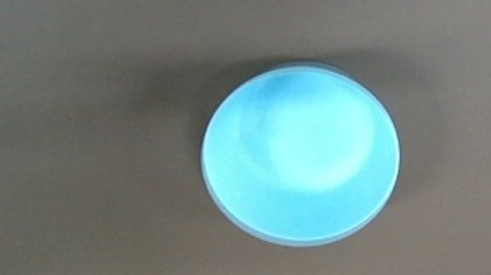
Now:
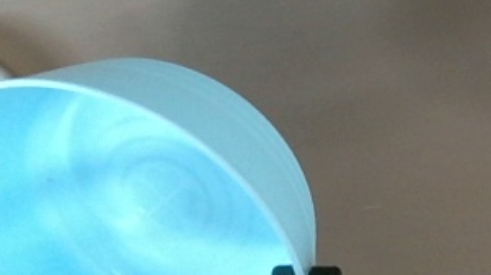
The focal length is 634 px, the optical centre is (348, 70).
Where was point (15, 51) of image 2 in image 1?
out of view
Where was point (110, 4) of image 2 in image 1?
out of view
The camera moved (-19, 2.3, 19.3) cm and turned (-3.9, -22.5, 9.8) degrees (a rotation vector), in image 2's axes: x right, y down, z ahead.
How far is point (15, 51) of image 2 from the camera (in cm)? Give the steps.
Same point in image 1: out of view, so can't triangulate
Estimated depth ≈ 38.9 cm
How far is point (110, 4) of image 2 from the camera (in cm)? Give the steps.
Same point in image 1: out of view, so can't triangulate
Estimated depth ≈ 35.6 cm
